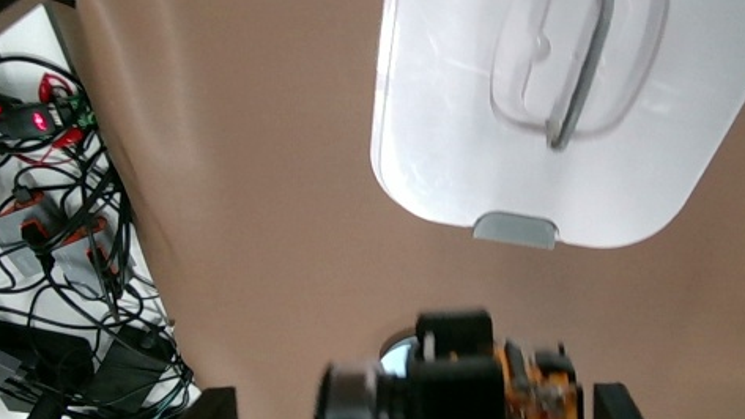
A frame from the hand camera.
**Should you shift left or right to be lined up with the box near 611,14?
A) right
B) left**
A) right

**From the wrist camera's point of view, how high or low is the box near 611,14 relative to the gripper's aim?
A) down by 126 mm
B) up by 126 mm**
B) up by 126 mm

**How much further along its pointing direction must the tool tip go to reach the level of the box near 611,14?
A) 81 mm
B) 176 mm
C) 382 mm
D) 37 mm**
B) 176 mm

